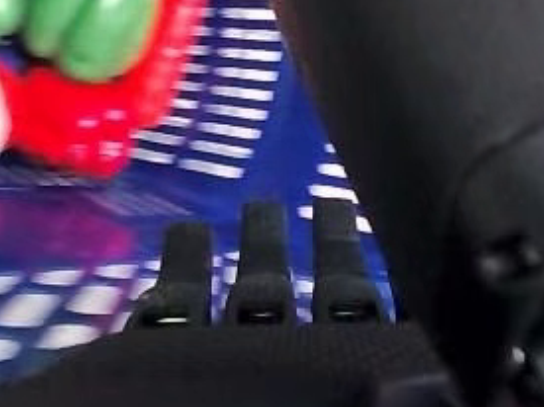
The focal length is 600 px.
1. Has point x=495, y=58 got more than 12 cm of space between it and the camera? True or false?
false
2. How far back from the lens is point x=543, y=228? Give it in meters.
0.046 m
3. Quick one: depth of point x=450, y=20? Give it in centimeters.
5.1 cm
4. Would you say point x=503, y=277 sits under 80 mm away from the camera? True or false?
true
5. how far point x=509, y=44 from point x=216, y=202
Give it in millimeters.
344 mm
